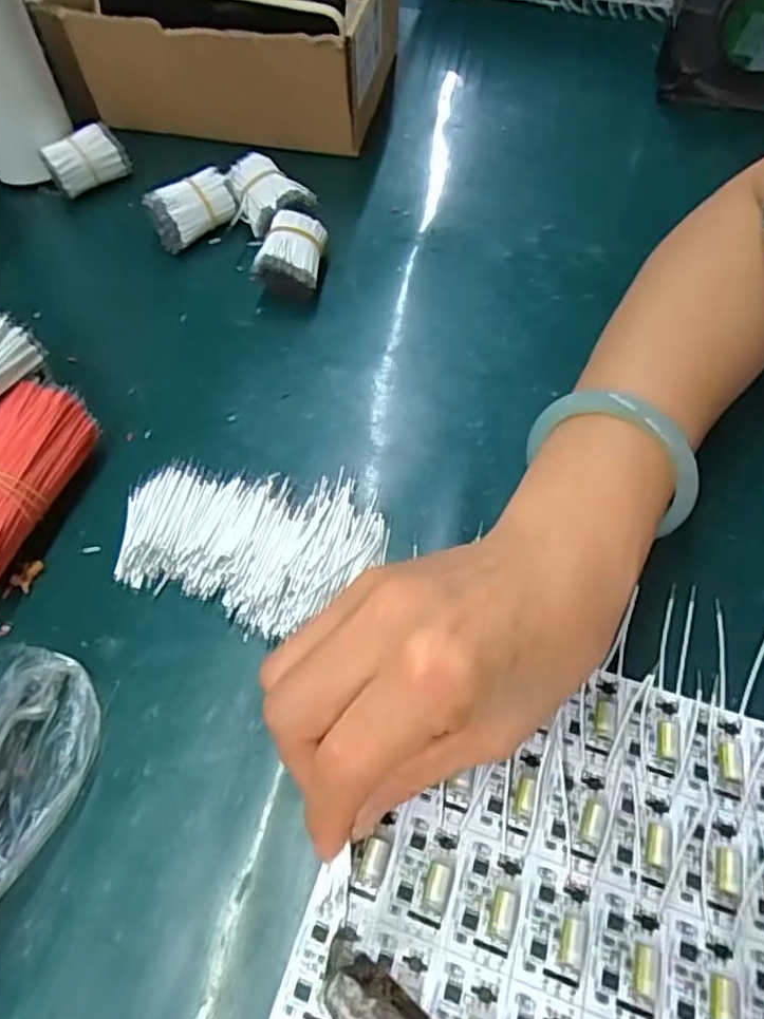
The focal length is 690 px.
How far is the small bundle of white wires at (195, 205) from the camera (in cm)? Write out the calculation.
Opposite edges: (154, 227), (232, 191)
Physical size ≈ 5.4 cm
Size in the image = √((232 - 154)² + (227 - 191)²) = 86 px
Depth = focal length × physical size / size in the image = 690 × 5.4 / 86 = 43.3 cm
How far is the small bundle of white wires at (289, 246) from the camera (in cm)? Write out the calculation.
Opposite edges: (303, 212), (282, 282)
Physical size ≈ 4.3 cm
Size in the image = √((303 - 282)² + (282 - 212)²) = 73 px
Depth = focal length × physical size / size in the image = 690 × 4.3 / 73 = 40.6 cm
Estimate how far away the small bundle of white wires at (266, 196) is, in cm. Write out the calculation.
Opposite edges: (250, 152), (311, 213)
Physical size ≈ 5.5 cm
Size in the image = √((311 - 250)² + (213 - 152)²) = 86 px
Depth = focal length × physical size / size in the image = 690 × 5.5 / 86 = 44.1 cm
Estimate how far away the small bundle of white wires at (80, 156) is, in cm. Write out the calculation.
Opposite edges: (51, 179), (121, 143)
Physical size ≈ 5.2 cm
Size in the image = √((121 - 51)² + (179 - 143)²) = 79 px
Depth = focal length × physical size / size in the image = 690 × 5.2 / 79 = 45.4 cm
